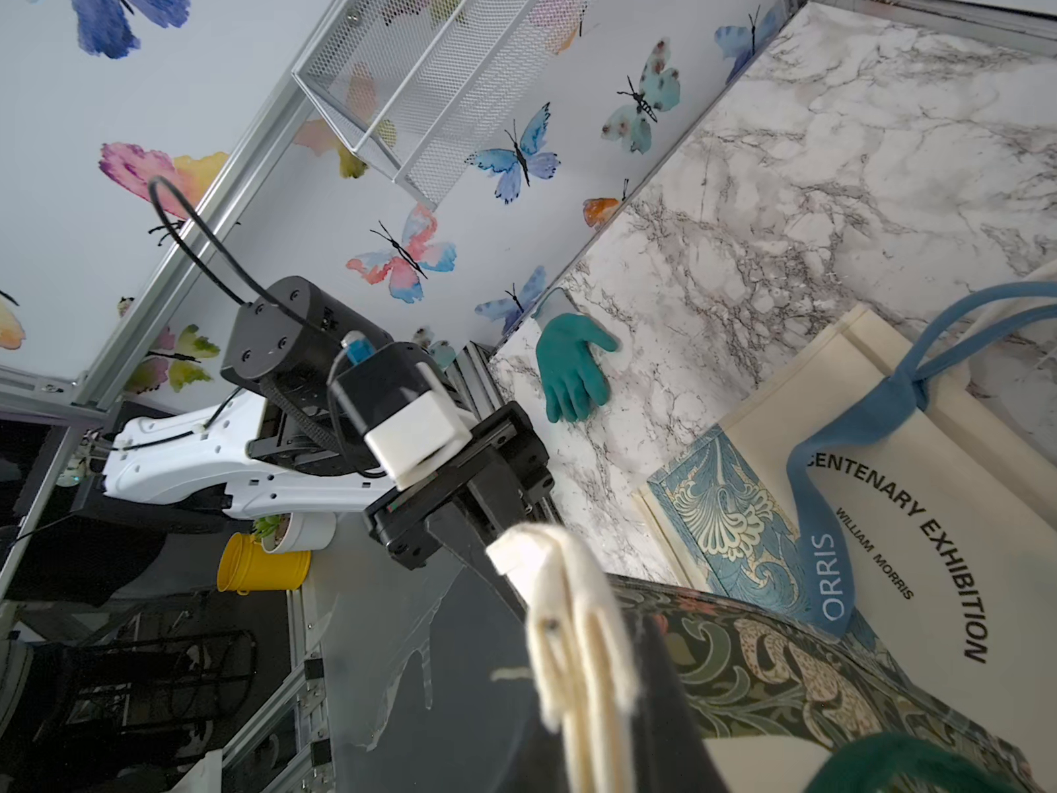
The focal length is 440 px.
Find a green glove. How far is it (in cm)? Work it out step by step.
Pixel: (571, 375)
Edge pixels: (577, 314), (577, 420)
Apparent size = 420 - 314 = 106 px
True size ≈ 15.4 cm
Depth = focal length × true size / apparent size = 440 × 15.4 / 106 = 63.9 cm
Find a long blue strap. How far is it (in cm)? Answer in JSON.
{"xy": [844, 433], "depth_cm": 41.5}
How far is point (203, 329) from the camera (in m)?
0.581
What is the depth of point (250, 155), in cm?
48.1
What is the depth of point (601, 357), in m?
0.635
